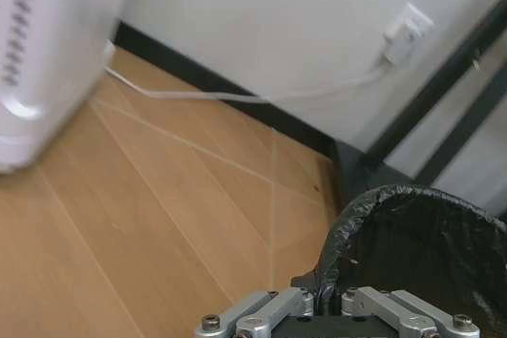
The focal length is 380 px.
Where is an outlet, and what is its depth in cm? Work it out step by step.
Position in the image: (411, 25)
Edges: (387, 58), (421, 13)
Size in pixels = sqrt((421 - 387)**2 + (58 - 13)**2) = 56 px
Physical size ~ 12.3 cm
Distance from the camera = focal length * physical size / size in pixels = 380 * 12.3 / 56 = 83.5 cm
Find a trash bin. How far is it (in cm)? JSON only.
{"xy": [418, 240], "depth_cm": 28.6}
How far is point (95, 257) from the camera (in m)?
0.50
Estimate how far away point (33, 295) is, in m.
0.42
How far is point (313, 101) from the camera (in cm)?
98.8
